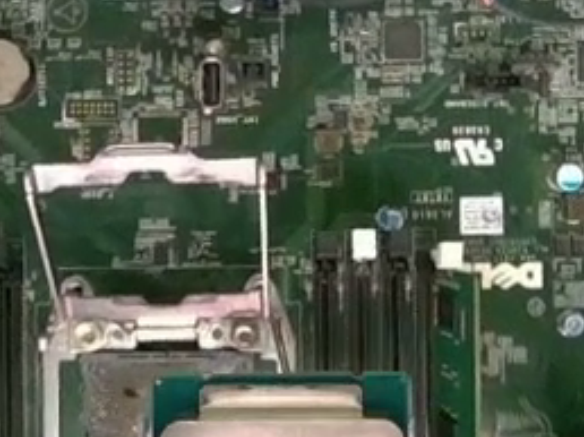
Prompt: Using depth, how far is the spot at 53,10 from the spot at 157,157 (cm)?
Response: 7.7 cm

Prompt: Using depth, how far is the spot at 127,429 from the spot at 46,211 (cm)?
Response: 6.9 cm

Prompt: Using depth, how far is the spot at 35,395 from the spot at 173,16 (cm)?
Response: 12.1 cm

